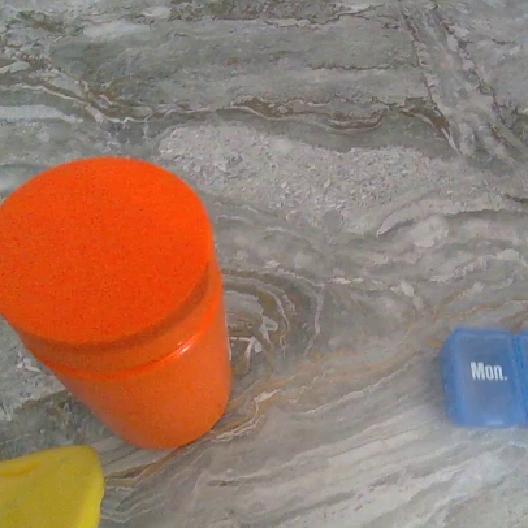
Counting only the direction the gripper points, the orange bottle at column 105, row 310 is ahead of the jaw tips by 1.0 in.
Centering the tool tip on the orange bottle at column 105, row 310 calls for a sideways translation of 1.9 in left.
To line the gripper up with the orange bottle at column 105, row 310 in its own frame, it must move 0.8 in up.
